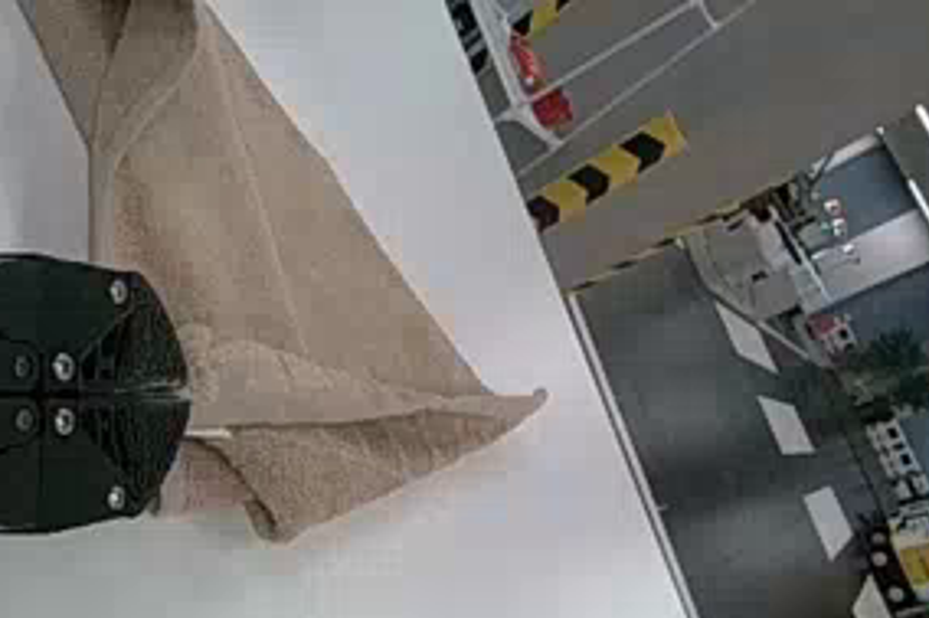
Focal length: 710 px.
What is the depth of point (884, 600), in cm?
727.7
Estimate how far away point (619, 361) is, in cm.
359.6
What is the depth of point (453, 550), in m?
0.388
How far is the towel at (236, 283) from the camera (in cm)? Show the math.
Physical size: about 25.9 cm
Edge pixels: (49, 66), (408, 482)
Size in pixels = sqrt((408 - 49)^2 + (482 - 66)^2) = 549 px
Depth = focal length * physical size / size in pixels = 710 * 25.9 / 549 = 33.5 cm
